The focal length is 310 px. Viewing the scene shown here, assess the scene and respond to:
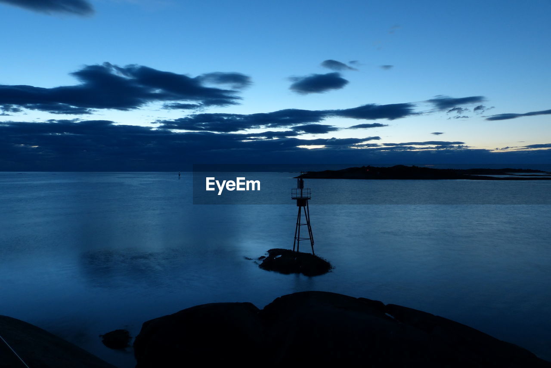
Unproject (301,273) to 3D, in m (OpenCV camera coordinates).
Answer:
(2.10, 7.06, 24.73)

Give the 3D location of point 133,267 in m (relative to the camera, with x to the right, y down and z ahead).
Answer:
(-12.32, 7.27, 27.03)

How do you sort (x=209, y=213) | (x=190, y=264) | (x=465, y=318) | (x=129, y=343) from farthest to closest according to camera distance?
(x=209, y=213) → (x=190, y=264) → (x=465, y=318) → (x=129, y=343)

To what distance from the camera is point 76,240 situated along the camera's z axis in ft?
124

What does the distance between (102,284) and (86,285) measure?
1.09 meters

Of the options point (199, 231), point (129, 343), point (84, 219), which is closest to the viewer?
point (129, 343)

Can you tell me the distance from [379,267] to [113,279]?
72.5ft

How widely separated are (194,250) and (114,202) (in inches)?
2213

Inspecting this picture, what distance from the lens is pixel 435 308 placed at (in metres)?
19.1

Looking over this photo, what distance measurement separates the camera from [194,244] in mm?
36031

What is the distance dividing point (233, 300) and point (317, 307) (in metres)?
8.85

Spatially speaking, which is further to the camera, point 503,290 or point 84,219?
point 84,219

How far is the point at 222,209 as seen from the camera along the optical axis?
69625 mm

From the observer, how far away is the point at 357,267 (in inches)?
1083

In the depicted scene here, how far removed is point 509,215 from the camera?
197 ft

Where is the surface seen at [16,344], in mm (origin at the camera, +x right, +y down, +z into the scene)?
(-9678, 6001, 11664)

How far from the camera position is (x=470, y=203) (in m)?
79.9

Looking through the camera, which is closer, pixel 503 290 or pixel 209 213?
pixel 503 290

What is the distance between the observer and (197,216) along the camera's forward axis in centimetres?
5794

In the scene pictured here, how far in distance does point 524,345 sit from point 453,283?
9007 millimetres

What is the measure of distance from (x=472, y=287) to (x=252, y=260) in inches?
701

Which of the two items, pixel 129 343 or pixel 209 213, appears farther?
pixel 209 213

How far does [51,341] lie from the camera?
1341 cm
